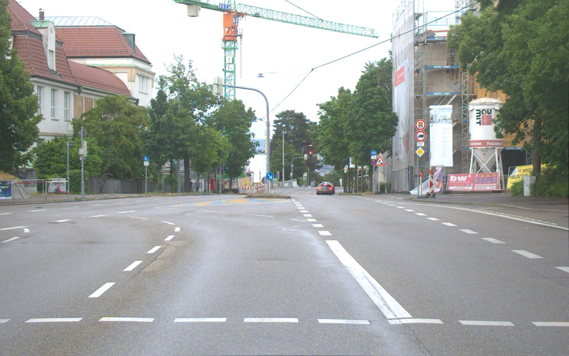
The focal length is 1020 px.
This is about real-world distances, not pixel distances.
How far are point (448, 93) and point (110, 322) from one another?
67.3 m

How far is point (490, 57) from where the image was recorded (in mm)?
47108

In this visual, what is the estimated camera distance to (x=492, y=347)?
8.66m

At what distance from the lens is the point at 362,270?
14.8m

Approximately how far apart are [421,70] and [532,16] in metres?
36.2

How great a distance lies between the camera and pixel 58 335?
29.4 ft

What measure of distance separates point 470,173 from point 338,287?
59603 millimetres

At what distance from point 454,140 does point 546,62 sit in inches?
1335

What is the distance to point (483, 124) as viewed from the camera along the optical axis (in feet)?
233

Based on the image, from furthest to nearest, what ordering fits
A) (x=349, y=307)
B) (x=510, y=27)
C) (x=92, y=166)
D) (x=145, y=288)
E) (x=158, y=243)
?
(x=92, y=166), (x=510, y=27), (x=158, y=243), (x=145, y=288), (x=349, y=307)

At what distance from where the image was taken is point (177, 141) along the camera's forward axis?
7836 centimetres

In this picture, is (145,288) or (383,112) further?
(383,112)

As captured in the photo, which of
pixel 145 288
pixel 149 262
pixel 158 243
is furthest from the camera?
pixel 158 243

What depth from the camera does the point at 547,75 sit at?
38.4m

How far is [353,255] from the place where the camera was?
17.3 meters

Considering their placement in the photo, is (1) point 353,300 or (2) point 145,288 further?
(2) point 145,288

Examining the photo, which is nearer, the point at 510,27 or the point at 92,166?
the point at 510,27

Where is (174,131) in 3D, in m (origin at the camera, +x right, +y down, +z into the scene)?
(-8.28, -3.26, 77.81)

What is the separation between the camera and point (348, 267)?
1532 centimetres

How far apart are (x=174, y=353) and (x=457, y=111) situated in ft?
213

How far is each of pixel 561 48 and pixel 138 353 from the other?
32.8 metres

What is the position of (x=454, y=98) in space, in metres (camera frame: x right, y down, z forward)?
(12.96, -5.64, 76.64)

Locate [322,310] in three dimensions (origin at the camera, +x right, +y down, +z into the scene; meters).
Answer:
(0.42, 1.42, 10.66)
